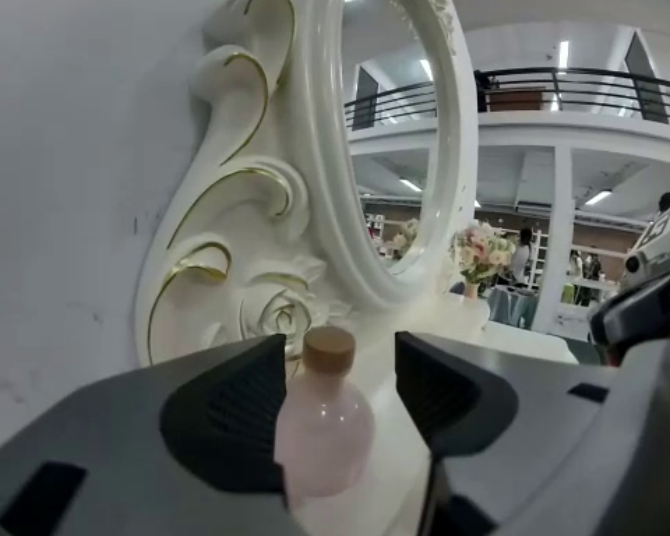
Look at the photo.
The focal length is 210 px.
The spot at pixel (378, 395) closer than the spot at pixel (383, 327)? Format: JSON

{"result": true}

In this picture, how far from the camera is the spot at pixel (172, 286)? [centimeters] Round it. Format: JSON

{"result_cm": 10}

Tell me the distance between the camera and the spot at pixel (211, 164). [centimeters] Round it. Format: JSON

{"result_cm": 10}

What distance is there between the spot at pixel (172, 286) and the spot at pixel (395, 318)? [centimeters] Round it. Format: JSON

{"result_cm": 32}

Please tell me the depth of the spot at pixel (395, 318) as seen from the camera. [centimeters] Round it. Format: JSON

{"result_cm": 35}

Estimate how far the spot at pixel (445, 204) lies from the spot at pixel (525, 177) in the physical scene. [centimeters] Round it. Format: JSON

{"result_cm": 433}

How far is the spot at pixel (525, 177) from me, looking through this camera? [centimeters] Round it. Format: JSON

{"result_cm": 288}

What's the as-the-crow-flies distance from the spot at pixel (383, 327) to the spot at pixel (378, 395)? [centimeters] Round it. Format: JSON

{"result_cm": 11}

